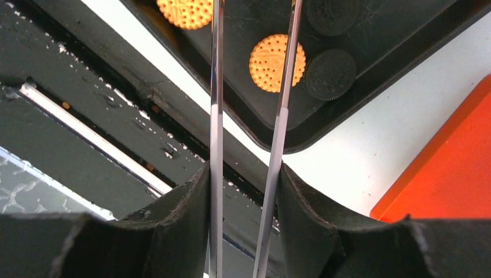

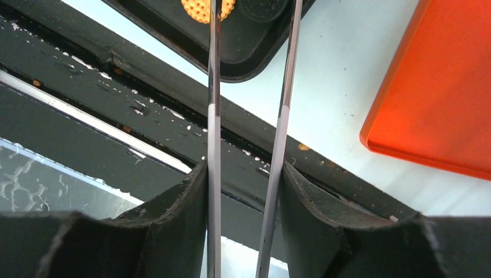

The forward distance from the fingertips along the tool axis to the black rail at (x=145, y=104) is 10.7 cm.
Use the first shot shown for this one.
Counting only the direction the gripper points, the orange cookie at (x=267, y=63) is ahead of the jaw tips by 10.1 cm.
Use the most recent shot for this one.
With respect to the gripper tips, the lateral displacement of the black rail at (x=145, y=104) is 10.3 cm to the left.
